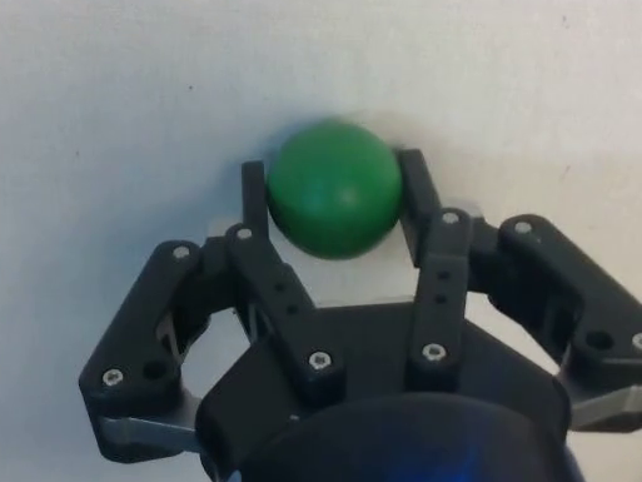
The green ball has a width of 0.05 meters.
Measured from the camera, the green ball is 0.23 meters away.
